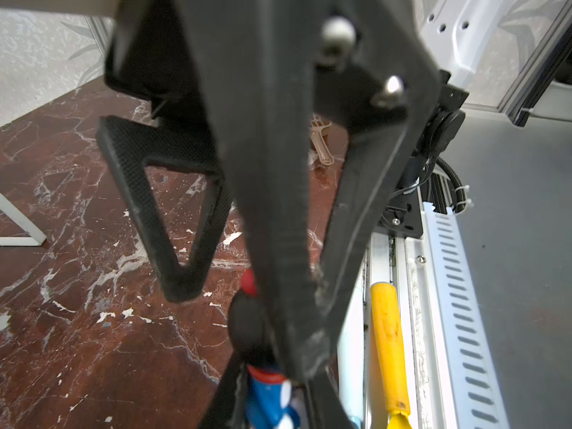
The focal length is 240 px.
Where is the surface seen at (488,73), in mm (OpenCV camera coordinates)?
(421, -276, 518)

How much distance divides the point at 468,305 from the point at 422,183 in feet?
0.536

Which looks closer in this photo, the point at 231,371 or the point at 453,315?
the point at 231,371

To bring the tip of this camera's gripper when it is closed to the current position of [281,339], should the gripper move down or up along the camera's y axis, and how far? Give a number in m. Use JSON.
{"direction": "up", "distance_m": 0.026}

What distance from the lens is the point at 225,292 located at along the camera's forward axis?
0.263 metres

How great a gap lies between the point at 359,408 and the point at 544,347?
20.0 cm

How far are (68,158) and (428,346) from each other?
58.1 cm

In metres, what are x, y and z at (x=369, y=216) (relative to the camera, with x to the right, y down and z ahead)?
(0.022, 0.001, 0.063)

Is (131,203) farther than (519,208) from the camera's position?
No

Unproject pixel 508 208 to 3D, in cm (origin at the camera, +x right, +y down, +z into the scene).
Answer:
(31.7, -0.8, 35.7)

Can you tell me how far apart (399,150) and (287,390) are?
67 mm

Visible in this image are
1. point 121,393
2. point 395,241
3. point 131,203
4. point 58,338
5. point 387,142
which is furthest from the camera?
point 395,241

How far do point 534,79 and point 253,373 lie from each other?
0.700 meters

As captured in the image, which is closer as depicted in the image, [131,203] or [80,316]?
[131,203]

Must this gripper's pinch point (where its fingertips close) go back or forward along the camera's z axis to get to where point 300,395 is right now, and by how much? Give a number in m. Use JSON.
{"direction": "back", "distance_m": 0.029}

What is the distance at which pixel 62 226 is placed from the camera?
31.2 cm

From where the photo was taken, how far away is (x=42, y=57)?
0.542 metres

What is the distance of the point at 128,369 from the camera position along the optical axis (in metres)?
0.214

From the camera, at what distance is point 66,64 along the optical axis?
1.942 feet

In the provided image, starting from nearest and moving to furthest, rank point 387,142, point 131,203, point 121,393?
point 387,142 < point 131,203 < point 121,393

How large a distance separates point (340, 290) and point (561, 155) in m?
0.621

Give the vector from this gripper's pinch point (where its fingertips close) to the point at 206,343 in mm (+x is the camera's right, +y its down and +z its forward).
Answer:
(-73, 66, 137)

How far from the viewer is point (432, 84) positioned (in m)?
0.065

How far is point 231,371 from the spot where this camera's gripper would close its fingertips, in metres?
0.027

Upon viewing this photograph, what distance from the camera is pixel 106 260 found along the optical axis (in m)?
0.284

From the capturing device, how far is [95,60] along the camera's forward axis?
65.7 centimetres

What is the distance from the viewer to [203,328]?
239 mm
